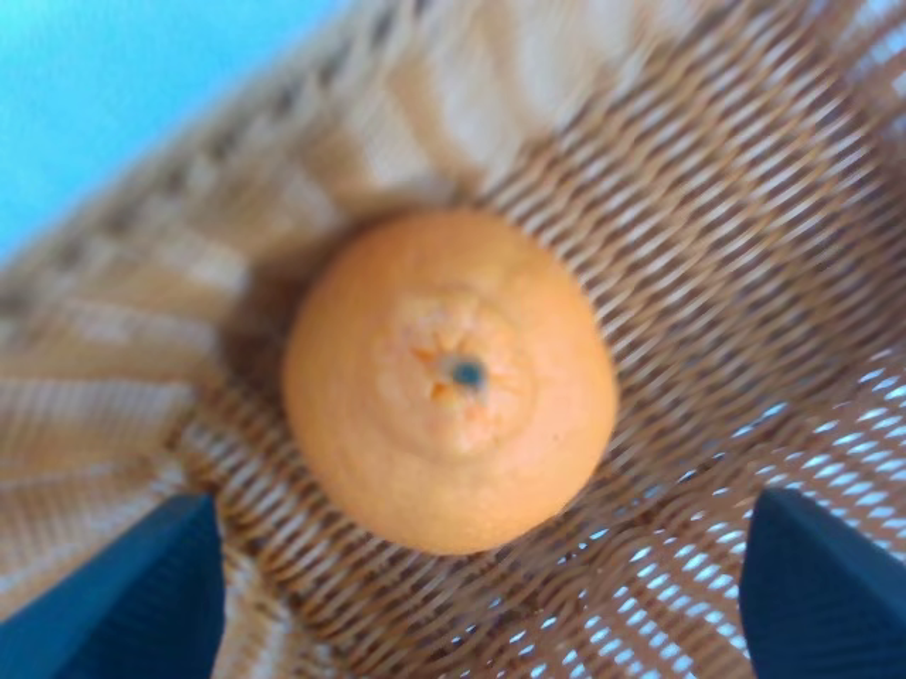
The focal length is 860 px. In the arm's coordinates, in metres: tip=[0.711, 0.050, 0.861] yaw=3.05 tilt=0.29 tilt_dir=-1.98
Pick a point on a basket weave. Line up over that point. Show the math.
Basket weave: pixel (736, 255)
Where the gripper would land: (445, 439)
Offset right in the picture ≈ 0.092 m
Offset up in the picture ≈ 0.040 m
Picture right, in the arm's axes = (cos(yaw), sin(yaw)) = (cos(3.05), sin(3.05)) = (-0.996, 0.091)
Picture up, in the arm's axes = (-sin(yaw), cos(yaw)) = (-0.091, -0.996)
Move = offset right · picture right + offset up · picture up = 0.092 · (-0.996, 0.091) + 0.040 · (-0.091, -0.996) = (-0.095, -0.031) m
Target = tip + move = (0.711, 0.050) + (-0.095, -0.031) = (0.616, 0.019) m
Distance to move = √((-0.095)² + (-0.031)²) = 0.100 m
Lined up before moving (within 0.02 m)? 0.100 ≥ 0.02, so no
